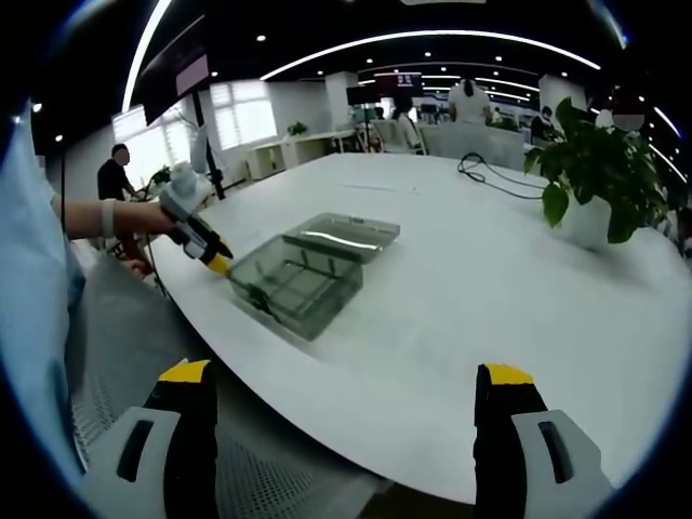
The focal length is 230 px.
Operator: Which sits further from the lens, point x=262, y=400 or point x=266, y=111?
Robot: point x=266, y=111
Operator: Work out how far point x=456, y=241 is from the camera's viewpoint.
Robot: 14.3 in
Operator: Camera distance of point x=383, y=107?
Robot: 129.5 in
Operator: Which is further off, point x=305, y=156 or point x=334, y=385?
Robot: point x=305, y=156
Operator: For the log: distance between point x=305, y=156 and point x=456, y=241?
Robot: 153.1 in
